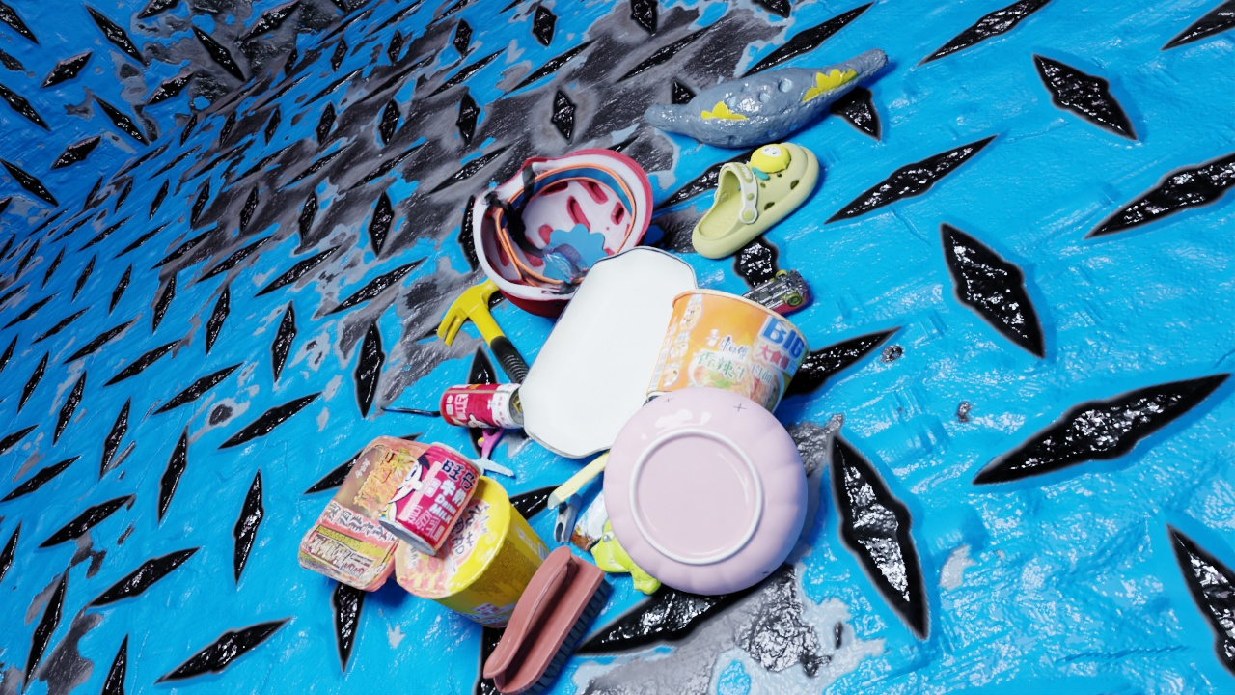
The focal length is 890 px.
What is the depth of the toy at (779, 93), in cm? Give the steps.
Edges: (651, 125), (886, 60)
Physical size ≈ 33.4 cm
Apparent size = √((886 − 651)² + (125 − 60)²) = 244 px
Depth = focal length × physical size / apparent size = 890 × 33.4 / 244 = 121.8 cm
